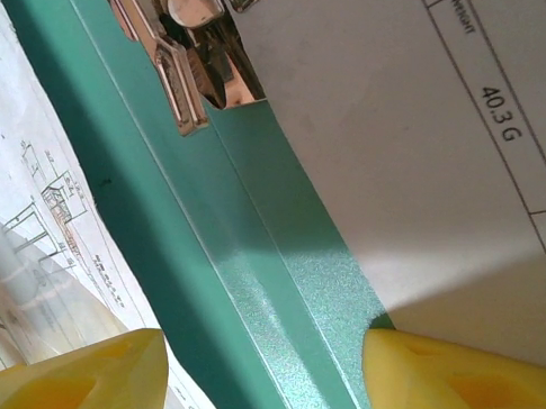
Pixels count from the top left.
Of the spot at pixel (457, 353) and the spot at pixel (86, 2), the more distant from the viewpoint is the spot at pixel (86, 2).
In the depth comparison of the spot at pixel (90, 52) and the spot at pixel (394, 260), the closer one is the spot at pixel (394, 260).
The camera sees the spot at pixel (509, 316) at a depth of seventy-one millimetres.
